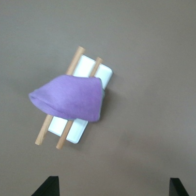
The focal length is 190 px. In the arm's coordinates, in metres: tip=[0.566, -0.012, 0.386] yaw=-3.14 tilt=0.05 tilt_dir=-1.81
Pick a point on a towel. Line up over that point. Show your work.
Towel: pixel (72, 98)
Going straight down, the gripper lands at: (121, 132)
Error right in the picture: about -0.107 m
Error up in the picture: about 0.096 m
Picture right, in the arm's axes = (cos(yaw), sin(yaw)) = (cos(-3.14), sin(-3.14)) = (-1.000, -0.002)
Picture up, in the arm's axes = (-sin(yaw), cos(yaw)) = (0.002, -1.000)
Move = error right * picture right + error up * picture up = -0.107 * (-1.000, -0.002) + 0.096 * (0.002, -1.000) = (0.107, -0.096) m
Target = tip + move = (0.566, -0.012) + (0.107, -0.096) = (0.673, -0.108) m
Length of the move = sqrt(0.107^2 + (-0.096)^2) = 0.144 m
Lined up before moving (within 0.02 m)? 0.144 >= 0.02, so no
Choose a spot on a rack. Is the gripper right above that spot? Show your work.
Rack: pixel (78, 130)
Going straight down, the gripper lands at: (121, 132)
Error right in the picture: about -0.128 m
Error up in the picture: about 0.009 m
Picture right, in the arm's axes = (cos(yaw), sin(yaw)) = (cos(-3.14), sin(-3.14)) = (-1.000, -0.002)
Picture up, in the arm's axes = (-sin(yaw), cos(yaw)) = (0.002, -1.000)
Move = error right * picture right + error up * picture up = -0.128 * (-1.000, -0.002) + 0.009 * (0.002, -1.000) = (0.128, -0.009) m
Target = tip + move = (0.566, -0.012) + (0.128, -0.009) = (0.694, -0.021) m
Length of the move = sqrt(0.128^2 + (-0.009)^2) = 0.128 m
Lined up (within 0.02 m)? 0.128 >= 0.02, so no
